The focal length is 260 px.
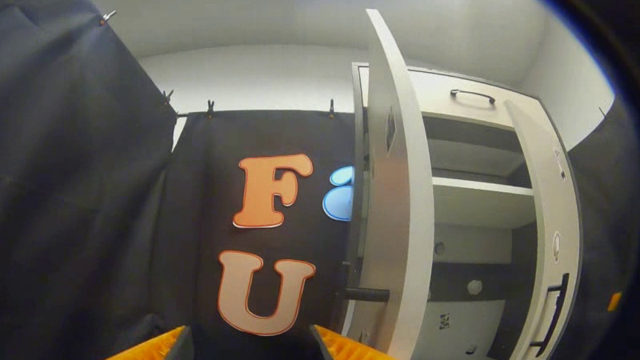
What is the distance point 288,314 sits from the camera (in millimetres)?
716

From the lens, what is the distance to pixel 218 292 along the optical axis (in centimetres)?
73.5

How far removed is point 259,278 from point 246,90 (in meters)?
1.460

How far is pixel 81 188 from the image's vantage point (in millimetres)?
393

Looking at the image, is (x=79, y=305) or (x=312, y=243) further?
(x=312, y=243)

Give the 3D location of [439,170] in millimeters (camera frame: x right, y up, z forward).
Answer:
(345, 37, 678)

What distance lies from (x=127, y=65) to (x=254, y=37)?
1.635 meters

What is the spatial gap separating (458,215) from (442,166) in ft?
0.566

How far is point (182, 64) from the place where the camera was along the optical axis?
6.180 ft

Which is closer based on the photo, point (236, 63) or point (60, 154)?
point (60, 154)

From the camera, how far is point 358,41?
1779 mm

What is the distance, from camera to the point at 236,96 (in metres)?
1.659

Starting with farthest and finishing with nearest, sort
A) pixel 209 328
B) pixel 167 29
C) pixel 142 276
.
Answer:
pixel 167 29 > pixel 209 328 > pixel 142 276

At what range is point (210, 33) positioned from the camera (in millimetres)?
1792

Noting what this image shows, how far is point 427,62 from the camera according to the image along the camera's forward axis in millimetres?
1731

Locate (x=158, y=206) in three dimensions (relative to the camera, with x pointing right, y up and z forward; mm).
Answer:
(-543, -92, 740)

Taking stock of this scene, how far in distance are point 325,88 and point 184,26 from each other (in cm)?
146.5

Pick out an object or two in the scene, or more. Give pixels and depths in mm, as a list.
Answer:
- cabinet (464, 218): 589 mm
